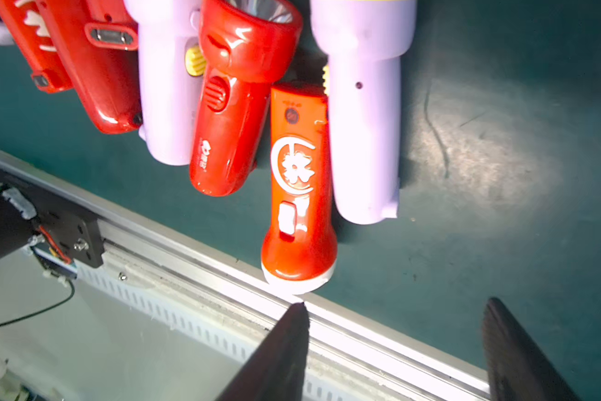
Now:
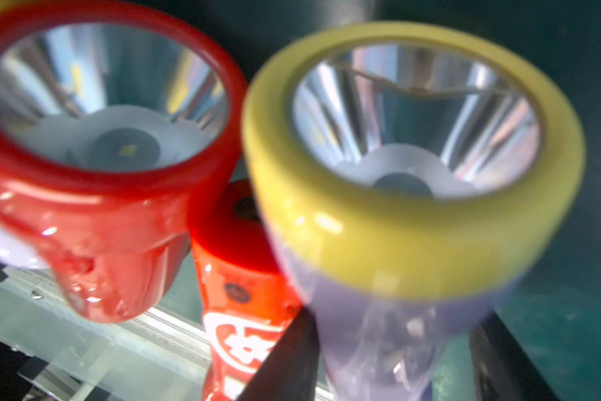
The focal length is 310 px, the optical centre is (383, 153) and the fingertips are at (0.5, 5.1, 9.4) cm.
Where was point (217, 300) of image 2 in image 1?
[280, 128]
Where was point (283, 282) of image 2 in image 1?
[315, 104]
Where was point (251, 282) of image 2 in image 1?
[299, 104]
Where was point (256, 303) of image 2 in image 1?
[301, 122]
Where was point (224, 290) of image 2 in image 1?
[284, 116]
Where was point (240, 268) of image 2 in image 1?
[295, 95]
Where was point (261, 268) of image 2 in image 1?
[305, 94]
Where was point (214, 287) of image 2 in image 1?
[279, 117]
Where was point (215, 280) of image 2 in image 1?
[280, 110]
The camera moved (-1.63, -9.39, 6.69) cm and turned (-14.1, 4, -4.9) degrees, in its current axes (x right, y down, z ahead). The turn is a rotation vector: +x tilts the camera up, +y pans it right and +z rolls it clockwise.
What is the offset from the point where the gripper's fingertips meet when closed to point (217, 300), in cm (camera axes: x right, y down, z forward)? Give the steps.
Match in image 1: (280, 128)
Lens distortion: small
Corrected for the turn = (280, 128) rotated by (14.1, -4, 4.9) degrees = (255, 36)
Disparity in y = 36 − 300 = -264 px
Pixels from centre = 36 − 153 = -117 px
Depth = (focal length × move down − pixels from centre × move ahead) ÷ disparity = (310 × (-9.39) − (-117) × 6.69) ÷ (-264) = (-2910.9 − (-782.73)) ÷ (-264) = -2128.17 ÷ (-264) = 8.1 cm
Right of the camera ≈ -4.3 cm
Down from the camera ≈ 3.6 cm
Offset = (right, down, depth) − fingertips = (-4.3, 3.6, 8.1) − (0.5, 5.1, 9.4) = (-4.8, -1.5, -1.3) cm
If I closed now, would that point be between the fingertips? no
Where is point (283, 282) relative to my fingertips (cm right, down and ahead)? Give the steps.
Match in image 1: (315, 104)
Lens distortion: small
Corrected for the turn = (315, 104) rotated by (14.1, -4, 4.9) degrees = (294, 12)
Disparity in y = 12 − 282 = -270 px
Pixels from centre = 12 − 153 = -141 px
Depth = (focal length × move down − pixels from centre × move ahead) ÷ disparity = (310 × (-9.39) − (-141) × 6.69) ÷ (-270) = (-2910.9 − (-943.29)) ÷ (-270) = -1967.61 ÷ (-270) = 7.3 cm
Right of the camera ≈ -2.4 cm
Down from the camera ≈ 2.8 cm
Offset = (right, down, depth) − fingertips = (-2.4, 2.8, 7.3) − (0.5, 5.1, 9.4) = (-2.9, -2.3, -2.1) cm
If I closed now, would that point be between the fingertips? no
